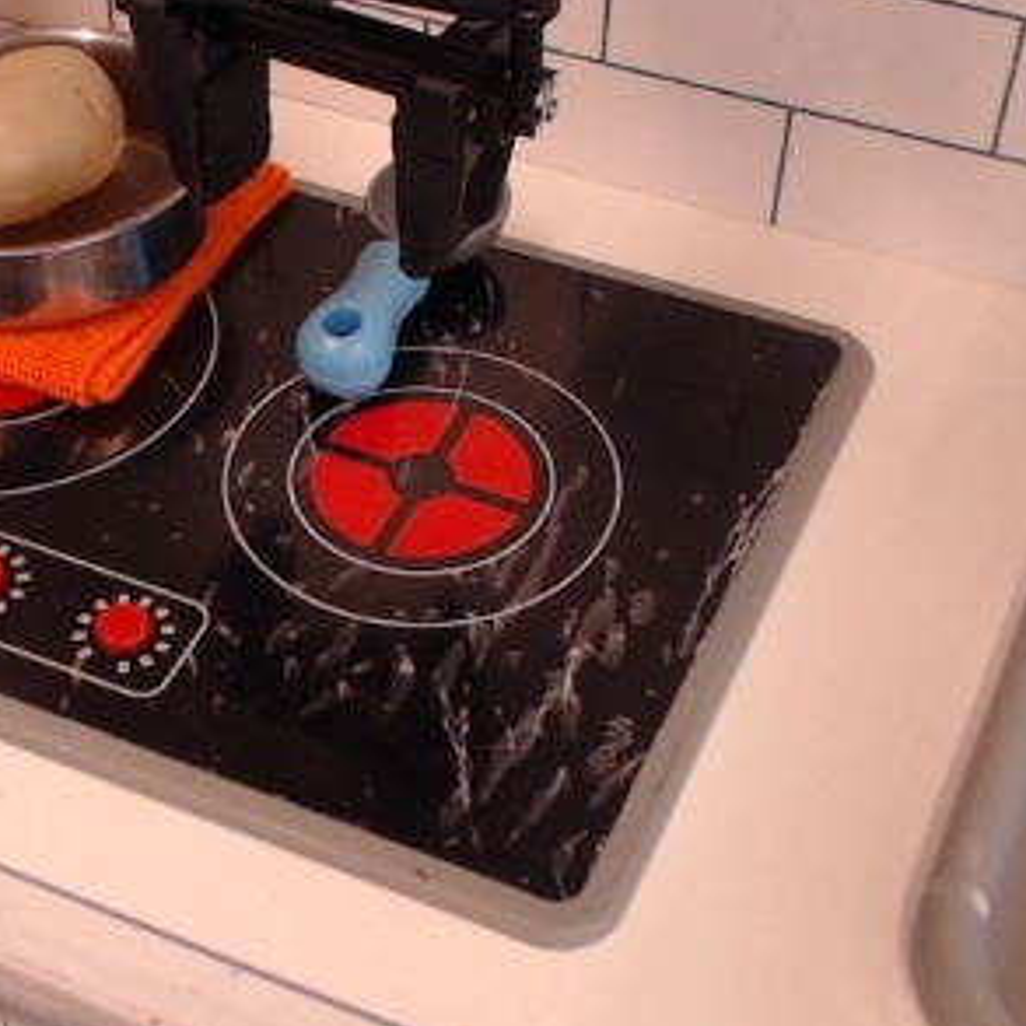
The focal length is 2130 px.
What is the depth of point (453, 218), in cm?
43.1
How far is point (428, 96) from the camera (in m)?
0.411
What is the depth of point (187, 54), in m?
0.443
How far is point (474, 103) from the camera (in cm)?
41.4
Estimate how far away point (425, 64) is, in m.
0.412
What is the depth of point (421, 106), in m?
0.414
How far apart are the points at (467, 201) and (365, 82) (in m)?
0.035
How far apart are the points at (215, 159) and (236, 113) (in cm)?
1.1
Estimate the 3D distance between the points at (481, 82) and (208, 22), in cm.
6.7
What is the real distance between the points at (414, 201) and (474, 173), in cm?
2.2
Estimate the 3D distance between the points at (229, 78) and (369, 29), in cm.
4.3
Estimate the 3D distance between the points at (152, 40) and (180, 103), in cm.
1.5
